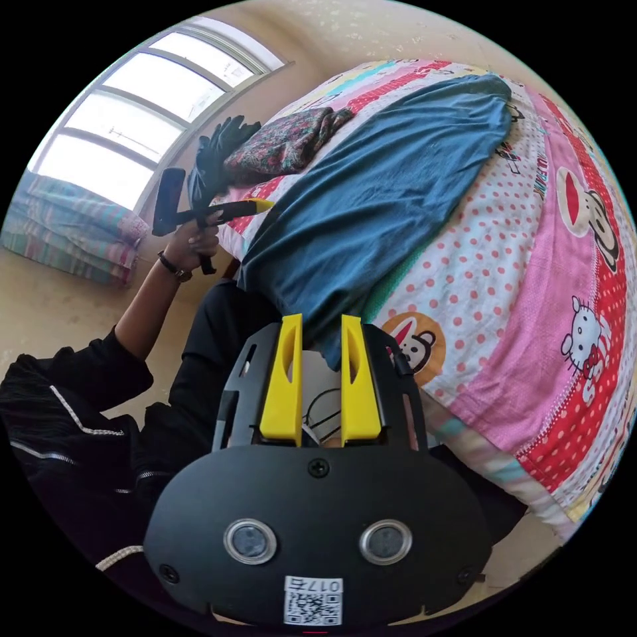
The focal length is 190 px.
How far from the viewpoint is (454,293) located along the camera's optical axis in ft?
0.474

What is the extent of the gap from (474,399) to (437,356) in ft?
0.180

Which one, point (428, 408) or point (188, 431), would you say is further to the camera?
point (188, 431)

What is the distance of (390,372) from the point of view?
0.079 m

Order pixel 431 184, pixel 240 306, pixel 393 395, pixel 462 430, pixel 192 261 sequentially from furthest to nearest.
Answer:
pixel 240 306
pixel 192 261
pixel 431 184
pixel 462 430
pixel 393 395

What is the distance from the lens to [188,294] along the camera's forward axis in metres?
1.292

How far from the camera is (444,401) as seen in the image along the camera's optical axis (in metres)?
0.139

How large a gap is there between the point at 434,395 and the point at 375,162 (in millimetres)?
306

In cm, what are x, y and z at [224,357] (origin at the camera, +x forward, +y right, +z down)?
(31.4, -17.2, 6.2)

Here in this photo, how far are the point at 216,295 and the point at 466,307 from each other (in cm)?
42.6

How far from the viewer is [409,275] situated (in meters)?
0.170

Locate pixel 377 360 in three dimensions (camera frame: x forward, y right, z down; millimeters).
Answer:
(85, 28, 17)

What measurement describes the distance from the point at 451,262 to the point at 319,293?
0.153 meters

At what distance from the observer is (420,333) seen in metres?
0.157

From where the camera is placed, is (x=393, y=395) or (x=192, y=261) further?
(x=192, y=261)

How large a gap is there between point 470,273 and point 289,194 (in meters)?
0.293

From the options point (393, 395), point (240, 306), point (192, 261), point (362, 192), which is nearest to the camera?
point (393, 395)

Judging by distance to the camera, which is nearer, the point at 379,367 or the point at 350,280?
the point at 379,367

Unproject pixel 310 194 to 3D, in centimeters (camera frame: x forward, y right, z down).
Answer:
(24.6, -1.1, -19.9)

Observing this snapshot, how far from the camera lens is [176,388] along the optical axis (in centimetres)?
30.7

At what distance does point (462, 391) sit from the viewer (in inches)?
5.12

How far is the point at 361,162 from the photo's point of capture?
0.684 feet

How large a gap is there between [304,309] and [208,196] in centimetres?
57.4
